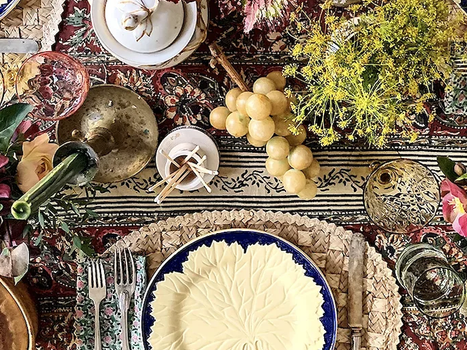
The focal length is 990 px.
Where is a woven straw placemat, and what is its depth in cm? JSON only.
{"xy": [336, 276], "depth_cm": 138.6}
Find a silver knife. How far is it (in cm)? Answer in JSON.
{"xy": [355, 315], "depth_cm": 137.7}
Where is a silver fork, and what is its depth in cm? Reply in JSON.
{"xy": [124, 309], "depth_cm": 138.6}
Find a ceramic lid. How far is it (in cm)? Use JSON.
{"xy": [142, 17], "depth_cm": 127.2}
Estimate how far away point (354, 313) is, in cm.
137.7
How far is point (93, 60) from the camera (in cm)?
137.5
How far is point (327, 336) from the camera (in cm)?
137.0
